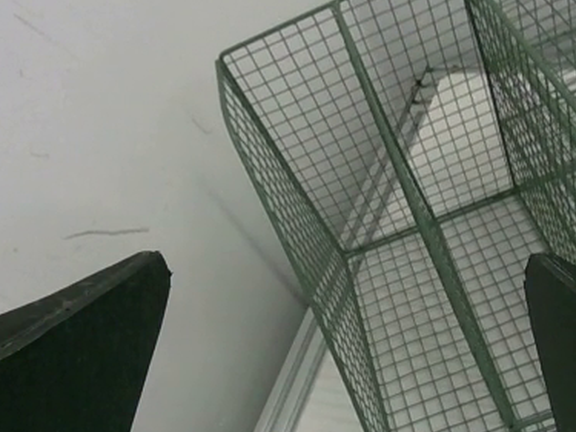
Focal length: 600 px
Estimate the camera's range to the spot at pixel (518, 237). 509 millimeters.
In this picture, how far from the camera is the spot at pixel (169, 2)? 536 millimeters.
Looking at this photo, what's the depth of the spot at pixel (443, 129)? 644 millimeters.
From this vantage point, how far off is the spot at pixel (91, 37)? 478 millimeters.
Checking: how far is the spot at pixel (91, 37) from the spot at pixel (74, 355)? 418 millimeters.
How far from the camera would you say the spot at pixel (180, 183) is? 557 millimeters.
